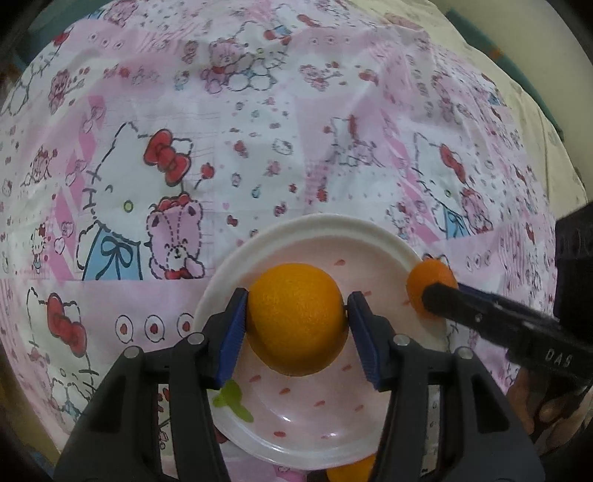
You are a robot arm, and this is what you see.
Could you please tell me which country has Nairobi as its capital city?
Kenya
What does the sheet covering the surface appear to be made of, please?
It appears to be made of fabric.
The plate @ (315, 230): less than 400 mm from camera? Reply YES or NO.
YES
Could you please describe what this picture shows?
A black gripper is holding a round orange fruit above a pale plate, with more orange fruit nearby, on a pink and white cloth printed with cartoon characters.
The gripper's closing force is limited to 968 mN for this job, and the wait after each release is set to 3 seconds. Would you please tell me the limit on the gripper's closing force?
The gripper's closing force is limited to 968 mN.
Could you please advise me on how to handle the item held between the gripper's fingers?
Please hold it with a gentle, even grip so that it isn't squashed, and lower it slowly before letting go.
Camera-to-surface at (258, 419) range, in millimeters?
About 123 mm
